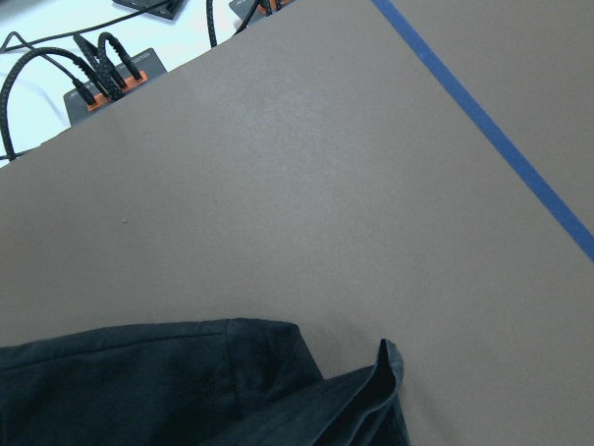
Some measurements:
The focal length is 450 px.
the camera and the T-shirt at (178,394) less than 50 centimetres apart?
Answer: yes
